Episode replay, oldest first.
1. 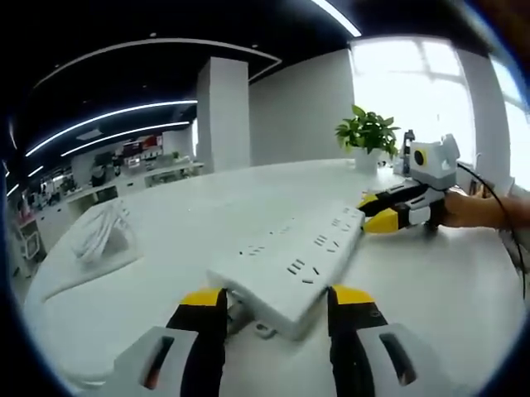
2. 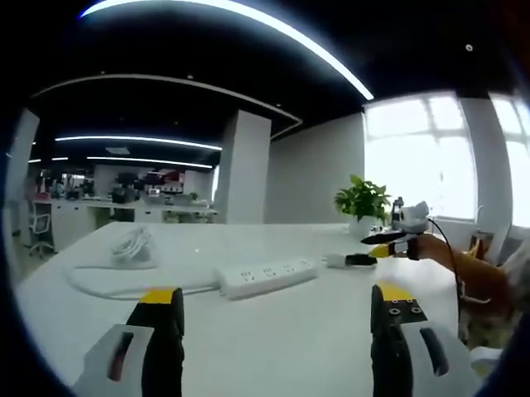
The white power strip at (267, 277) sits 11.5 inches from the camera.
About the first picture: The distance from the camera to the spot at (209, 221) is 11.7 inches.
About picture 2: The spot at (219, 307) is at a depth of 8.6 inches.
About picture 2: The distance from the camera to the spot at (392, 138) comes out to 76.2 inches.
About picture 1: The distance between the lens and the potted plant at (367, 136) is 29.0 inches.
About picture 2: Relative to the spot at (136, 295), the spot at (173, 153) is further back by 163.2 inches.
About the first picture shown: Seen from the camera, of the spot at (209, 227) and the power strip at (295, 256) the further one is the spot at (209, 227).
